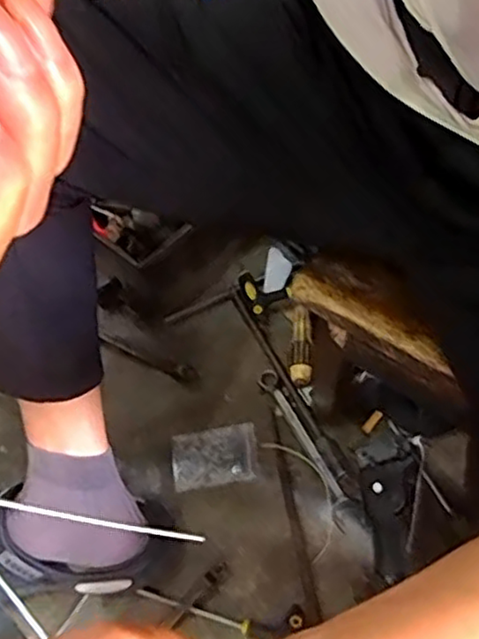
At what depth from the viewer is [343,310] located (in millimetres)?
539

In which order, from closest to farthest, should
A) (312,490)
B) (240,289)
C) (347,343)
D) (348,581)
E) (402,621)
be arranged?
(402,621) → (347,343) → (348,581) → (312,490) → (240,289)

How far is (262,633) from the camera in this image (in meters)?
0.665

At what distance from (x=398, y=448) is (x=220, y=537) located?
211mm

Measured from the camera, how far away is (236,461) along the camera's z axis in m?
0.764

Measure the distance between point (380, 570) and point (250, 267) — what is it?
413 mm

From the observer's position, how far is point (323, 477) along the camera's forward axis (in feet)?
2.412

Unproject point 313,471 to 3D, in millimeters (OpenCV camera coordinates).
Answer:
(83, 170, 741)

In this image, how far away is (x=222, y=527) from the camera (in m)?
0.714

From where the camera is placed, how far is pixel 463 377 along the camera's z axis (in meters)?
0.463

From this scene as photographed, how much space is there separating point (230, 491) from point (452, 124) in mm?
489

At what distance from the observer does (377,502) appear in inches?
27.02

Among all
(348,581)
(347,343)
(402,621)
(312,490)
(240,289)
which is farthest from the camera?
(240,289)

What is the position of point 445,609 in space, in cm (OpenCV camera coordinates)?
(7.9, 11.0, 25.0)

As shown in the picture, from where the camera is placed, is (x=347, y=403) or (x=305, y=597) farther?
(x=347, y=403)

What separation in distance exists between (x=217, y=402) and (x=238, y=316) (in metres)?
0.133

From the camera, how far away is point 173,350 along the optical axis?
0.861 m

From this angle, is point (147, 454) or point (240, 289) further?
point (240, 289)

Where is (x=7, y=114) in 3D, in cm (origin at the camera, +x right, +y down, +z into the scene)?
(-5.6, -4.9, 16.3)

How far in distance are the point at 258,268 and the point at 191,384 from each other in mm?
179

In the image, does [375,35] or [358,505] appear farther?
[358,505]

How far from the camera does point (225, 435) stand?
30.68 inches

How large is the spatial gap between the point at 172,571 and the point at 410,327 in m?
0.365
